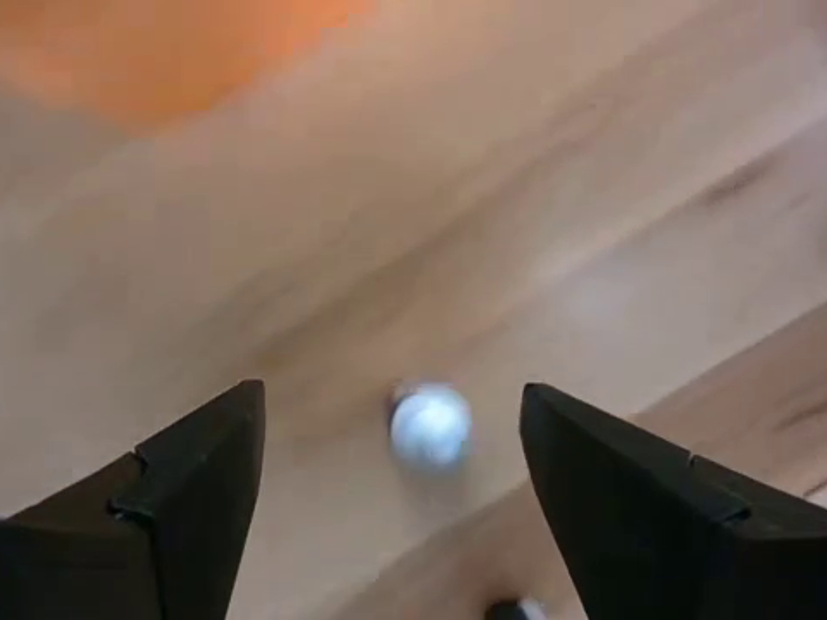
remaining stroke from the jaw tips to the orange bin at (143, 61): 0.074m.
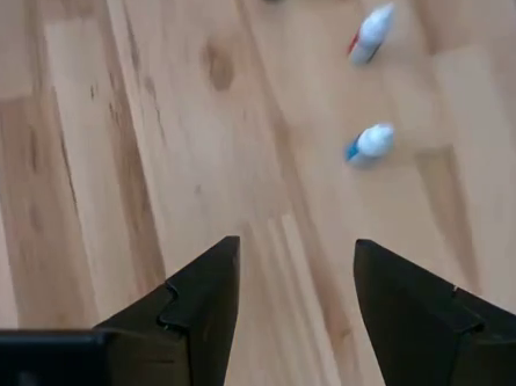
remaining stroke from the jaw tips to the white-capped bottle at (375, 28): 0.162m.
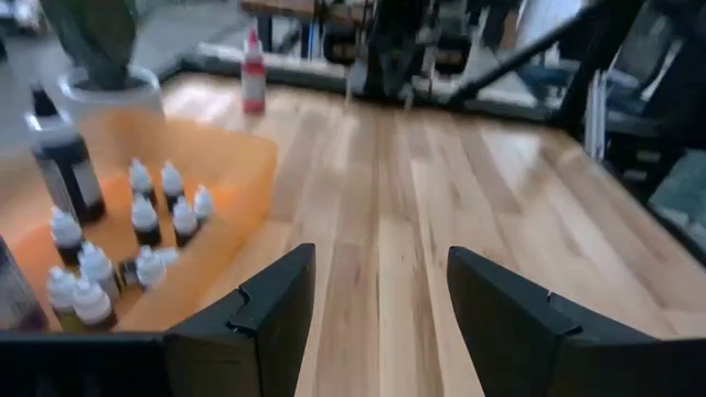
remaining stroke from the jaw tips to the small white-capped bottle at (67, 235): 0.134m.
